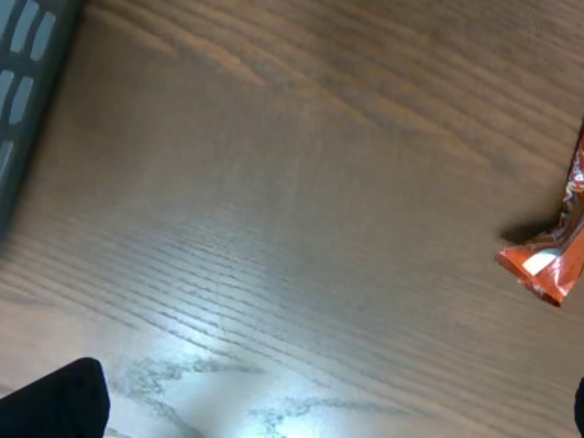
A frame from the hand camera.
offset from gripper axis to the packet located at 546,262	Right by 13.2 centimetres, down by 9.5 centimetres
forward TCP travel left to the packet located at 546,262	19.8 centimetres
